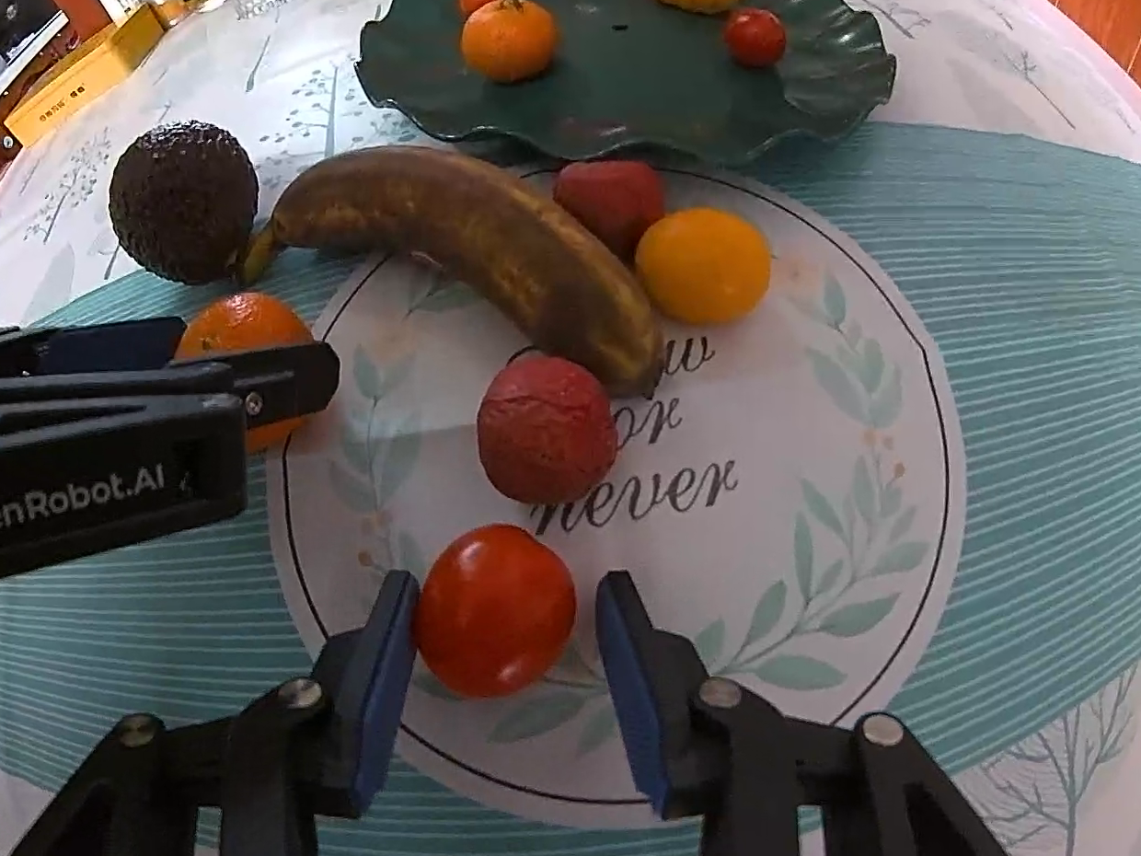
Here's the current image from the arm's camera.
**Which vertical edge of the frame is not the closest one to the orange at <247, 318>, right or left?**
right

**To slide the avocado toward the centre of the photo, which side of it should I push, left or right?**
left

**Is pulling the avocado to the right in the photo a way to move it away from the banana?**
no

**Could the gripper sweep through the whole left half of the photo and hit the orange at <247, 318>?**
yes

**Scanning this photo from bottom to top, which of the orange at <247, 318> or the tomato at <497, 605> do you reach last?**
the orange

